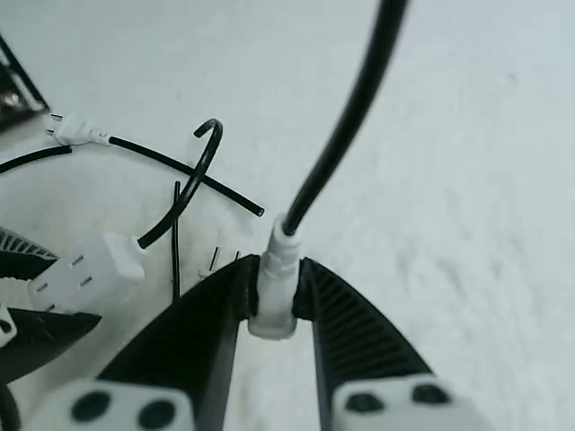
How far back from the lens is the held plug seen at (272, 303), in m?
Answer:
That's 0.127 m.
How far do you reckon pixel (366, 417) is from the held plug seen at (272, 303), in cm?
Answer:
roughly 5.8 cm
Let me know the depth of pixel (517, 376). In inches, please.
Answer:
7.9 in.
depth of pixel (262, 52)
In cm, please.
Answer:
30.8 cm.
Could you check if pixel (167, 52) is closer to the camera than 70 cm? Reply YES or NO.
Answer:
YES
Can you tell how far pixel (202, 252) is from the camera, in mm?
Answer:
Maybe 246 mm.
